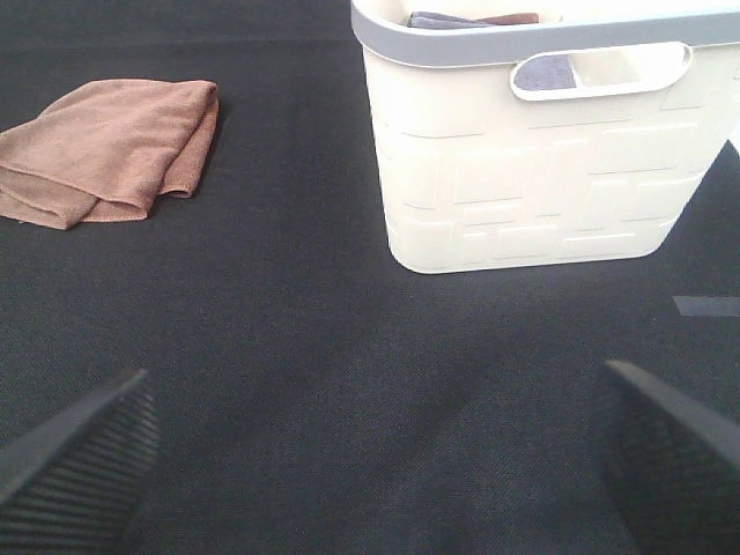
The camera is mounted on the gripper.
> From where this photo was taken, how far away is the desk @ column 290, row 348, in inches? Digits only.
15.1
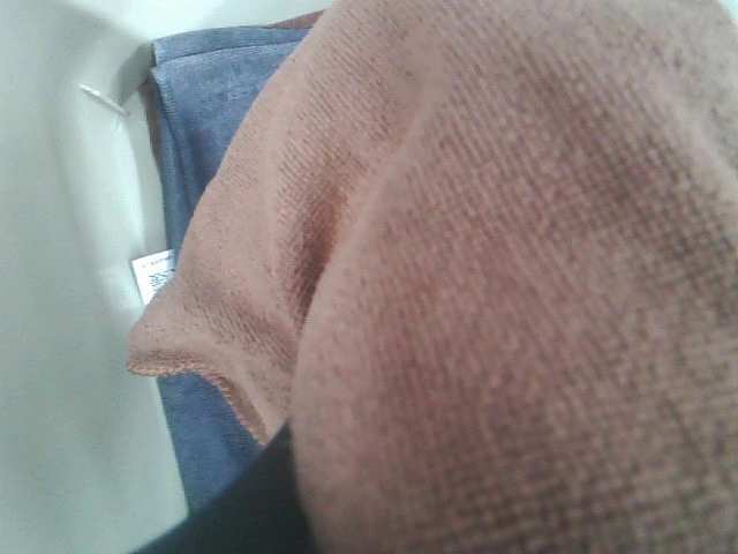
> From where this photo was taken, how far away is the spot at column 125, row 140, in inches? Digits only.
12.4
